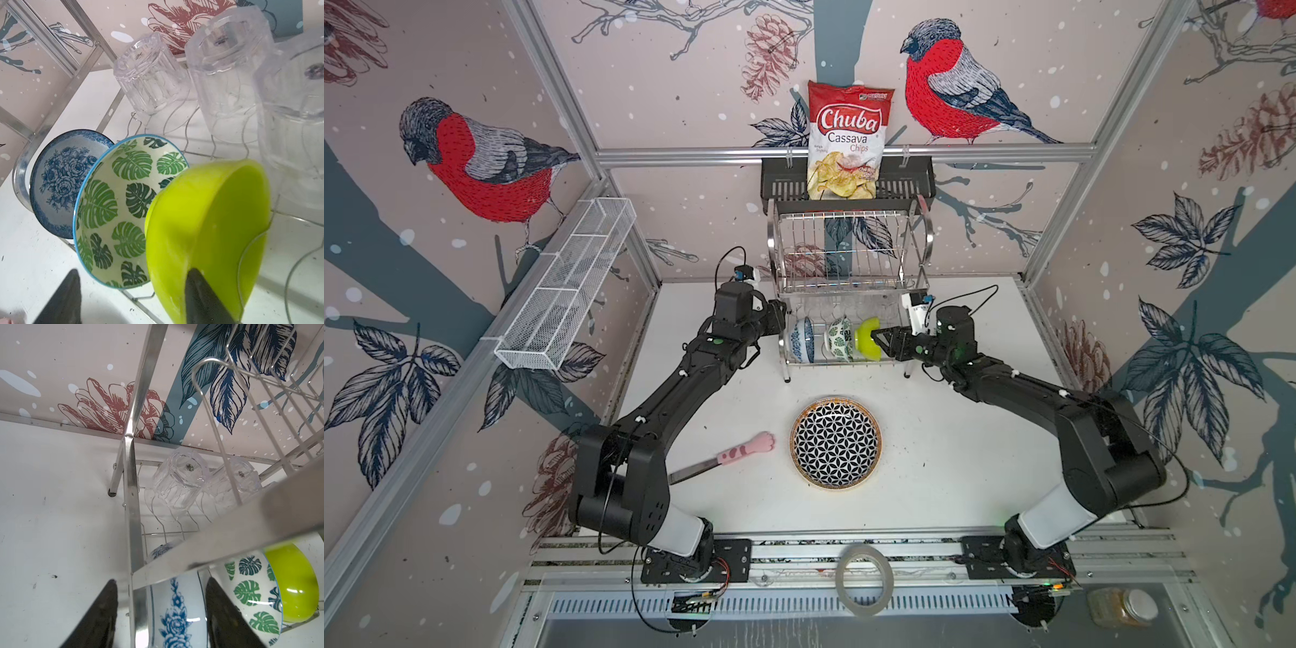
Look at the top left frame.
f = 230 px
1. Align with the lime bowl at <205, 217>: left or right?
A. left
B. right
B.
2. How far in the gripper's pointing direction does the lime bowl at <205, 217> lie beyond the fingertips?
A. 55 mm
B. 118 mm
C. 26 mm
C.
